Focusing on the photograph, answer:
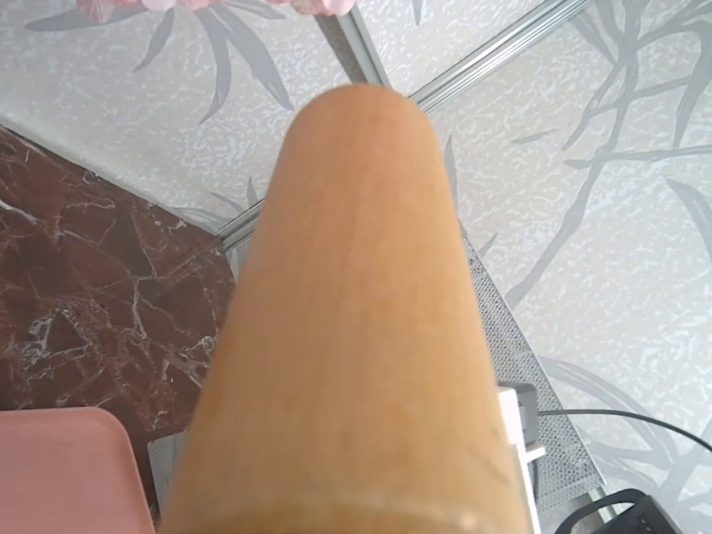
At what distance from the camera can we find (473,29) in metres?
0.793

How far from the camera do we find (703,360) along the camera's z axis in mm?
660

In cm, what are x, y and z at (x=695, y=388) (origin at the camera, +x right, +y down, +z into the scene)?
(46.4, 15.7, 65.5)

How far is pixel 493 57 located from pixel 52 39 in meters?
0.660

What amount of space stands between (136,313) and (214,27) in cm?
33.8

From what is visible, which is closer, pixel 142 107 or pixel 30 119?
pixel 30 119

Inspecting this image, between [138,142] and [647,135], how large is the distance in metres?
0.759

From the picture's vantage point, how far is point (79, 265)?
510 millimetres

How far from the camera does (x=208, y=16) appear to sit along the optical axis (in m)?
0.575

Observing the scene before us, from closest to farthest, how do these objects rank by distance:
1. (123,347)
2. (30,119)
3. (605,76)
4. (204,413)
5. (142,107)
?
(204,413)
(123,347)
(30,119)
(142,107)
(605,76)

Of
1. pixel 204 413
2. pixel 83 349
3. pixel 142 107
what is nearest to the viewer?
pixel 204 413

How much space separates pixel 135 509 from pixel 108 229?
321 millimetres

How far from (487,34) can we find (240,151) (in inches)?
17.86

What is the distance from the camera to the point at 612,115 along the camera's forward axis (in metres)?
0.773

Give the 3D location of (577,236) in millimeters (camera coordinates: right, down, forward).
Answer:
(345, -44, 752)

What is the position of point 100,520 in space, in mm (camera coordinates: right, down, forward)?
(-209, 193, 380)

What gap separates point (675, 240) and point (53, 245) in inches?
31.80

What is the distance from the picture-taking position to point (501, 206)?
803 mm

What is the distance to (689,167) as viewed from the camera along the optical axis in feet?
2.357

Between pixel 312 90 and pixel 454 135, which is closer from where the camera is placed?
pixel 312 90

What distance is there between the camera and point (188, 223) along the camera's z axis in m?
0.788

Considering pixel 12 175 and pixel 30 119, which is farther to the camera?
pixel 30 119

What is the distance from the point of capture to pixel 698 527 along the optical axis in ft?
2.034
